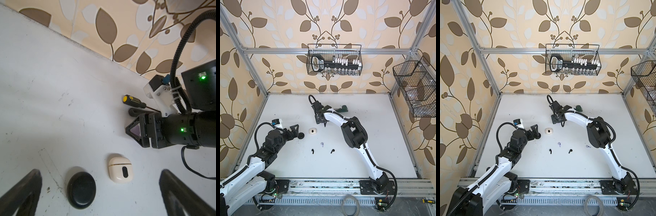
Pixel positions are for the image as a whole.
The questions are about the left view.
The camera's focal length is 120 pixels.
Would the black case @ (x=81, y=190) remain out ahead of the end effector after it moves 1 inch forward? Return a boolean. true
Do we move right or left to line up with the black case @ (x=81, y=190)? left
